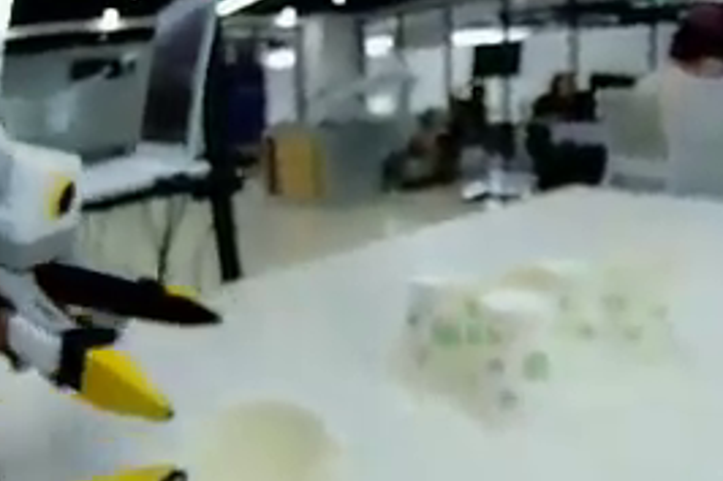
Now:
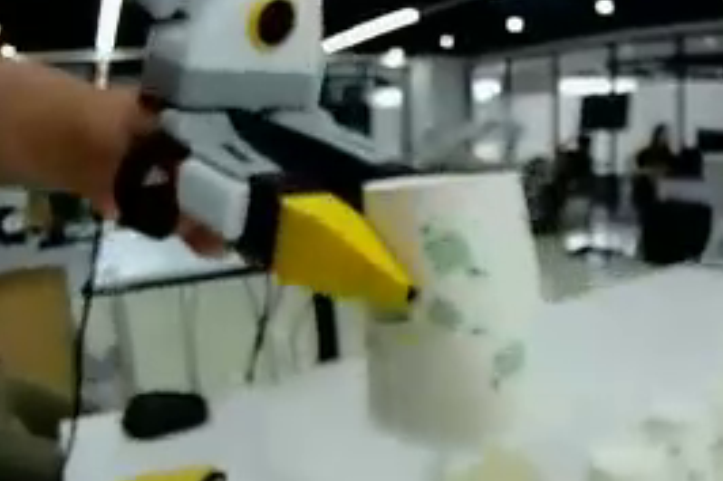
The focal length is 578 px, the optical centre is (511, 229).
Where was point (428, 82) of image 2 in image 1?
[320, 41]
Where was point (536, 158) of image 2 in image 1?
[430, 109]
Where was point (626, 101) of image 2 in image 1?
[519, 49]
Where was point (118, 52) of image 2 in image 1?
[13, 31]
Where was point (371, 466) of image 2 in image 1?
[278, 358]
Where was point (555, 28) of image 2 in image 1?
out of view
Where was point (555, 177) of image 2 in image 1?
[450, 128]
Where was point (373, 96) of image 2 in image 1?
[266, 58]
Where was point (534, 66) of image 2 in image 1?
[426, 19]
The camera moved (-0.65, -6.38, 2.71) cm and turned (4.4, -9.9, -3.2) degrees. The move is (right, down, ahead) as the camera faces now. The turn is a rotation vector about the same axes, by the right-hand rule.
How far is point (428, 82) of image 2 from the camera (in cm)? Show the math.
In image 1: (320, 41)
Lens distortion: too large to triangulate
Estimated depth ≈ 573.8 cm
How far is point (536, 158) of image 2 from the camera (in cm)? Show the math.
In image 1: (430, 109)
Lens distortion: small
With the camera's turn undone = (430, 109) rotated by (-4.4, 9.9, 3.2) degrees = (536, 154)
Shift in y = 154 − 158 = -4 px, too small to triangulate
Estimated depth ≈ 578.5 cm
